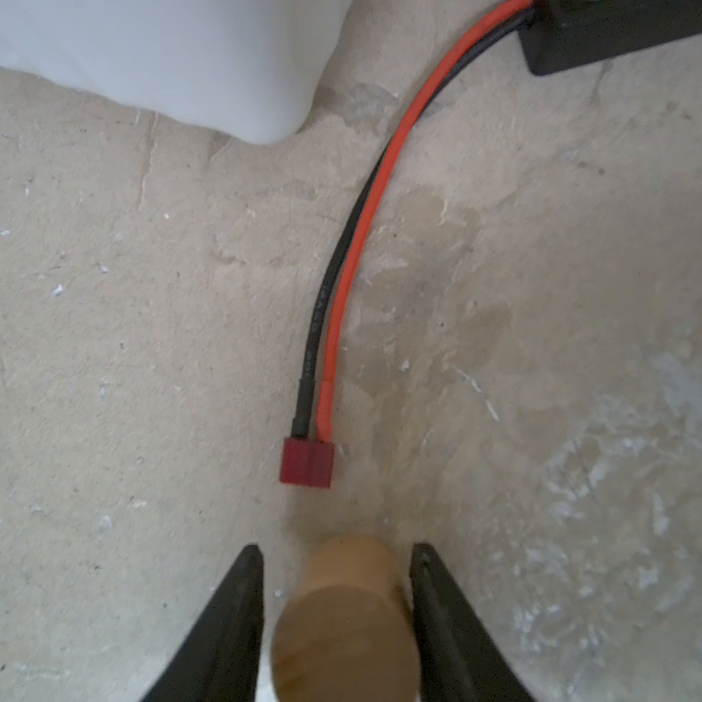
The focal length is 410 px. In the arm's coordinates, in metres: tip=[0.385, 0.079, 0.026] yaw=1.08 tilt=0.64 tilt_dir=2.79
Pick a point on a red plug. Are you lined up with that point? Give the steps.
Red plug: at (307, 461)
Going straight down, the gripper lands at: (329, 569)
Gap right in the picture ~ -0.007 m
Gap up in the picture ~ 0.021 m
Picture right, in the arm's axes = (cos(yaw), sin(yaw)) = (cos(1.08), sin(1.08)) = (0.471, 0.882)
Picture up, in the arm's axes = (-sin(yaw), cos(yaw)) = (-0.882, 0.471)
Move = gap right * picture right + gap up * picture up = -0.007 * (0.471, 0.882) + 0.021 * (-0.882, 0.471) = (-0.022, 0.004) m
Target = tip + move = (0.385, 0.079) + (-0.022, 0.004) = (0.363, 0.083) m
Length of the move = sqrt((-0.022)**2 + 0.004**2) = 0.022 m
Lined up (within 0.02 m)? 0.022 >= 0.02, so no
